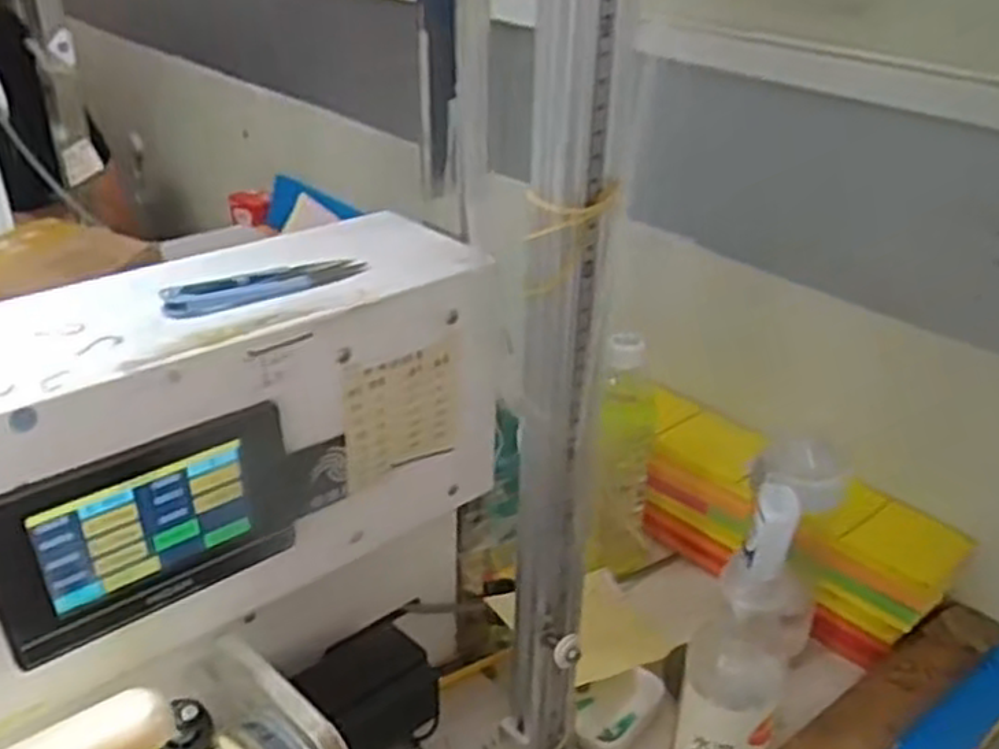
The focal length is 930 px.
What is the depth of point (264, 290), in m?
0.43
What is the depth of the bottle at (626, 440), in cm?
70.3
